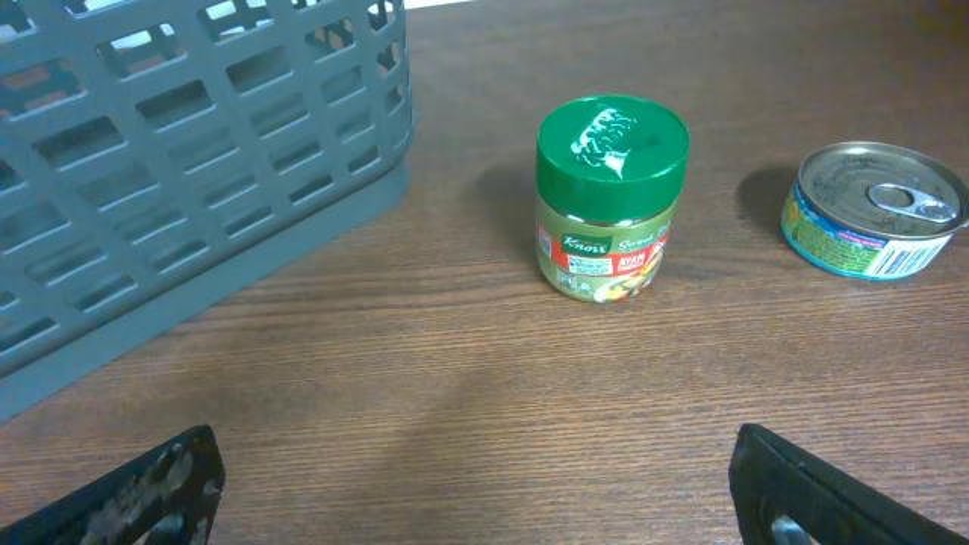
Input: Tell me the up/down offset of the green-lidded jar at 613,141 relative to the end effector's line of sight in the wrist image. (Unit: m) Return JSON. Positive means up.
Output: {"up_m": 0.033}
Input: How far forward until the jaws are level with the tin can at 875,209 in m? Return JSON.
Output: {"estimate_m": 0.166}
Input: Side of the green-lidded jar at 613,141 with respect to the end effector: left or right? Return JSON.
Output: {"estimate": "right"}
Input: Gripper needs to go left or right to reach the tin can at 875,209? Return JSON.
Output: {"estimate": "right"}
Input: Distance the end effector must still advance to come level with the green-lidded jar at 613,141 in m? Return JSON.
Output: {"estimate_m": 0.149}
